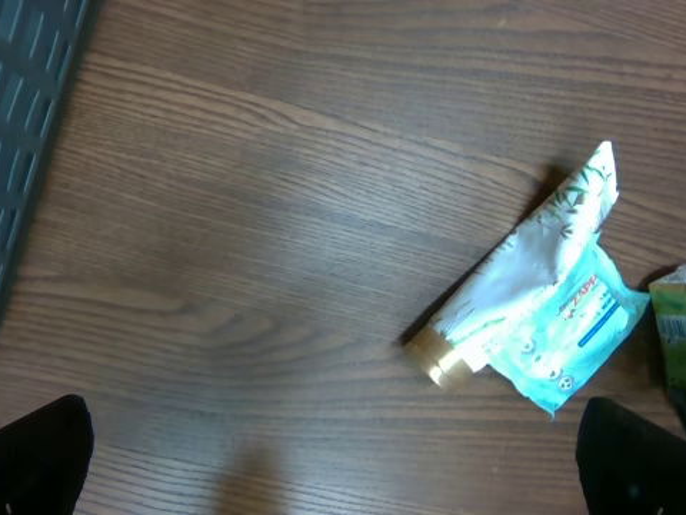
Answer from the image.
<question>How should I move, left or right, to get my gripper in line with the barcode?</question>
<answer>Right</answer>
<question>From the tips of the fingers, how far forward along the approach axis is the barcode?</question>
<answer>Approximately 0.220 metres</answer>
